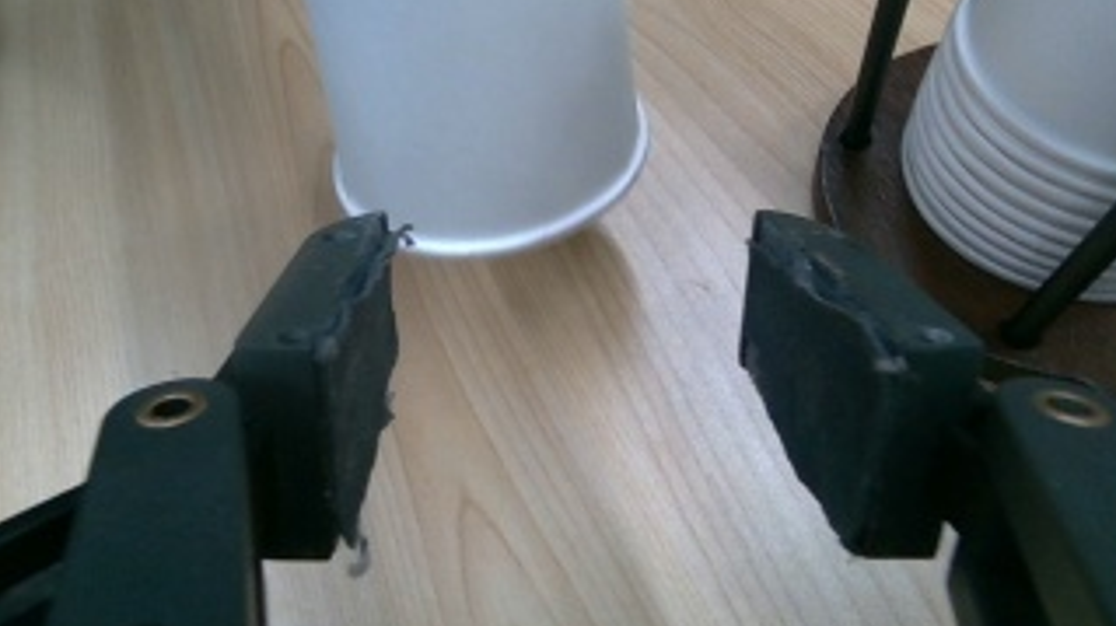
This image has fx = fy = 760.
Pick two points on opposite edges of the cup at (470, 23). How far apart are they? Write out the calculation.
Actual size: about 5.9 cm
Endpoints: (316, 45), (621, 2)
Size in the image = sqrt((621 - 316)^2 + (45 - 2)^2) = 308 px
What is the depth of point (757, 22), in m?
0.255
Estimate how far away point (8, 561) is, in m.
0.064
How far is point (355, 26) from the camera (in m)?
0.135
